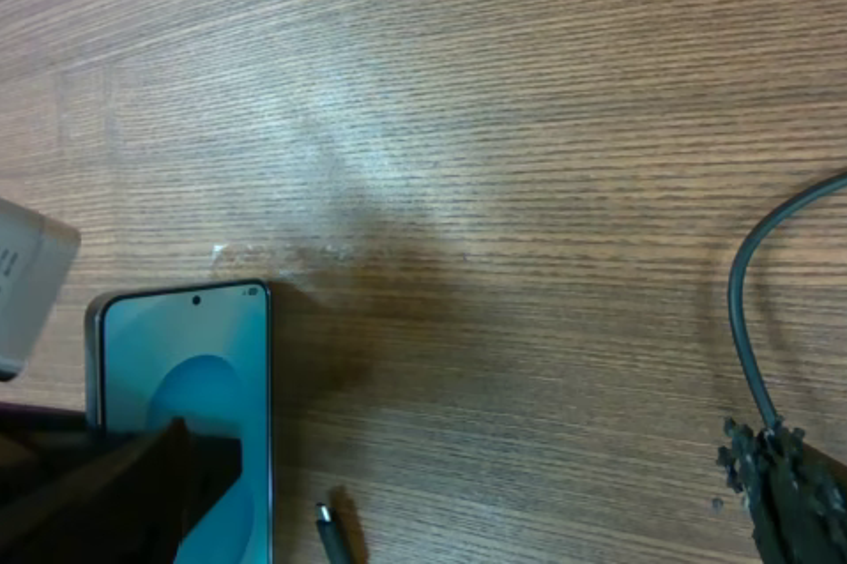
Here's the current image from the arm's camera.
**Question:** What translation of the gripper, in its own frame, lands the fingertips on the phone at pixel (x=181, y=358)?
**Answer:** 10 centimeters to the left, 4 centimeters down and 9 centimeters forward

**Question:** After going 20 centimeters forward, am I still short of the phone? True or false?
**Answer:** false

